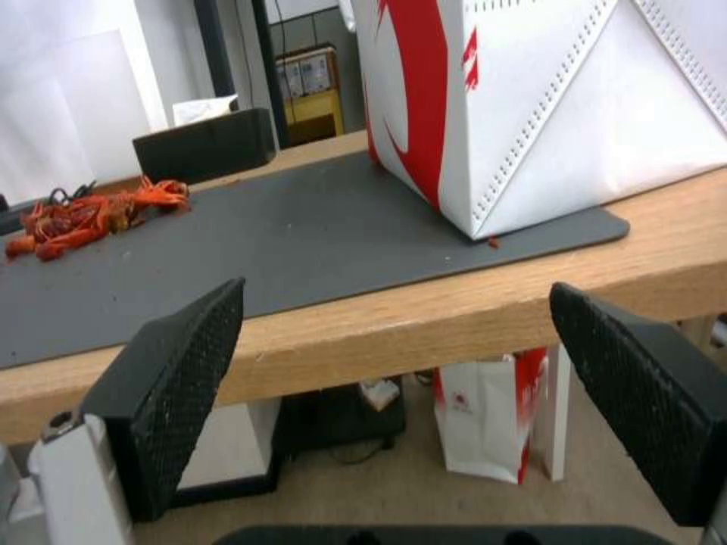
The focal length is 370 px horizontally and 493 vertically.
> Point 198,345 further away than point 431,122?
no
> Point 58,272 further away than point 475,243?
yes
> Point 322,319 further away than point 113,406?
yes
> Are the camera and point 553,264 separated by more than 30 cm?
no
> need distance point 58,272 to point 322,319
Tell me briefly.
roughly 34.0 cm
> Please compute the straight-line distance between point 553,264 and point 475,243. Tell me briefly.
About 4.6 cm apart.
